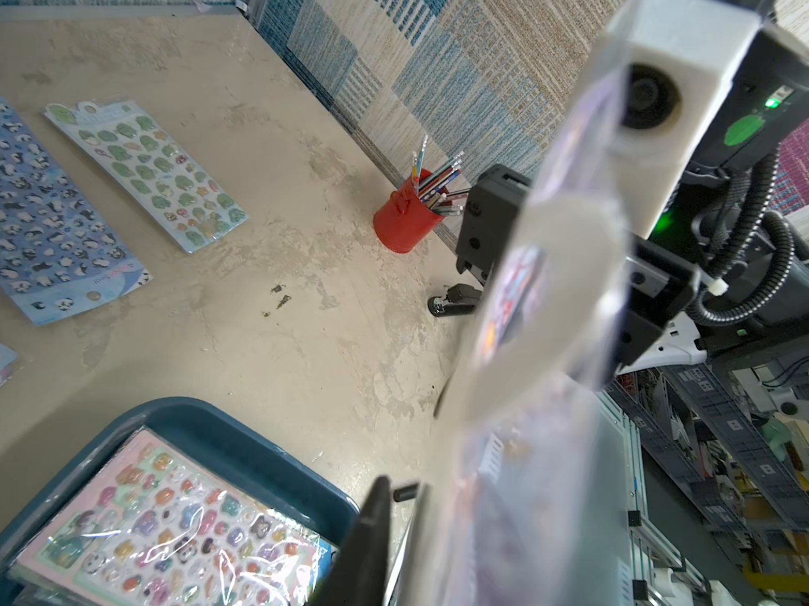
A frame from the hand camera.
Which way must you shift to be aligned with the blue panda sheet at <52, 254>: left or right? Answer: Left
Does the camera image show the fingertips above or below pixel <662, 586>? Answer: Above
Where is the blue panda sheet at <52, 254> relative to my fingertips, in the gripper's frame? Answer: Left: 13.8 inches / down: 1.1 inches / forward: 9.3 inches
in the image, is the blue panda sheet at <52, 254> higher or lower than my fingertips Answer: Higher
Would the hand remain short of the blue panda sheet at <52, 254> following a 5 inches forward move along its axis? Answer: Yes
